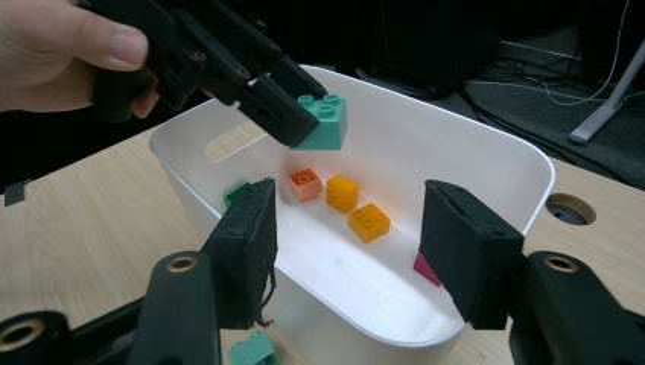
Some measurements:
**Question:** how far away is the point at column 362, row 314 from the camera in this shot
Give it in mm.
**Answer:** It's 290 mm away.

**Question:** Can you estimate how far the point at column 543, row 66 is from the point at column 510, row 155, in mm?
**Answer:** approx 2249 mm

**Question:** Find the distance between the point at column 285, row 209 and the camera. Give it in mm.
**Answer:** Maybe 387 mm.

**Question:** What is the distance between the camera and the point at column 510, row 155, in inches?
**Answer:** Close to 9.3 in.

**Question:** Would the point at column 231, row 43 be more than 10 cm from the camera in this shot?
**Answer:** yep

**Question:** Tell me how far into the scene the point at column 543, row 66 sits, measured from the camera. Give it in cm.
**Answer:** Maybe 200.0 cm.

